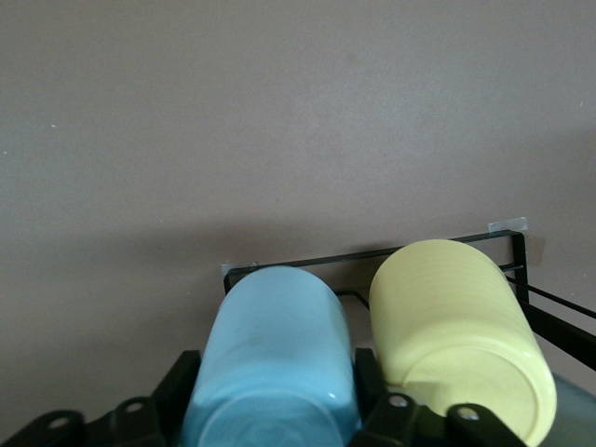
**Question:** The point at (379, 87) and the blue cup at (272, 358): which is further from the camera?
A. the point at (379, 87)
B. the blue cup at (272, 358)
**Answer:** A. the point at (379, 87)

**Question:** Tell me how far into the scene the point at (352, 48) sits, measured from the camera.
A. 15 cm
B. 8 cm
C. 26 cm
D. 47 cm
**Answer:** C. 26 cm

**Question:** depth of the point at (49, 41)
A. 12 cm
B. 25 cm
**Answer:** B. 25 cm

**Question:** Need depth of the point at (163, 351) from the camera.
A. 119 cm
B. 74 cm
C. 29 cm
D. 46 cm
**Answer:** C. 29 cm

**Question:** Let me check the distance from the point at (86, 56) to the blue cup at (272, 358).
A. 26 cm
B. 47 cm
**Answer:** A. 26 cm

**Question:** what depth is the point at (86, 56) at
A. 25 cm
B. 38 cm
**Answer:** A. 25 cm

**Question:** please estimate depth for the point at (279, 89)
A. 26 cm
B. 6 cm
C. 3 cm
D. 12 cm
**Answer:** A. 26 cm

